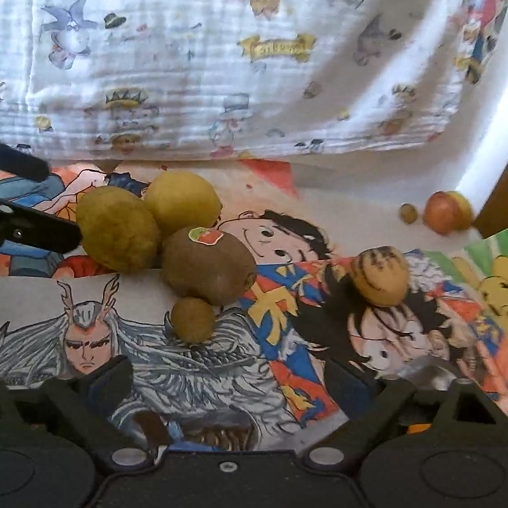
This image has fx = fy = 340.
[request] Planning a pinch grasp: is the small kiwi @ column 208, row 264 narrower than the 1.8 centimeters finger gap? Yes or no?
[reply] No.
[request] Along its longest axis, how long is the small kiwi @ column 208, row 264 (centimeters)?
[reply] 6.2
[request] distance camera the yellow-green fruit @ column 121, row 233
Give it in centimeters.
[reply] 20.6
